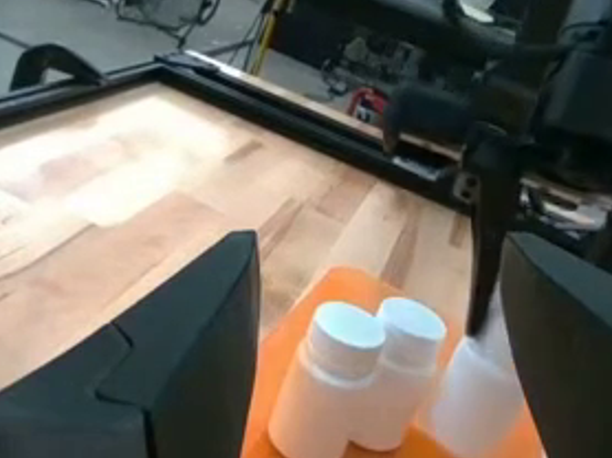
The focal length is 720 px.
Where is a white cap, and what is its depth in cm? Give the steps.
Location: (344, 340)
Endpoints: (311, 328), (379, 354)
Apparent size = √((379 − 311)² + (354 − 328)²) = 73 px
Physical size ≈ 3.3 cm
Depth = focal length × physical size / apparent size = 720 × 3.3 / 73 = 32.5 cm
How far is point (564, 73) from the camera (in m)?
0.29
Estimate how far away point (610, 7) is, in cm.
31.0
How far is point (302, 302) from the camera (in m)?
0.48
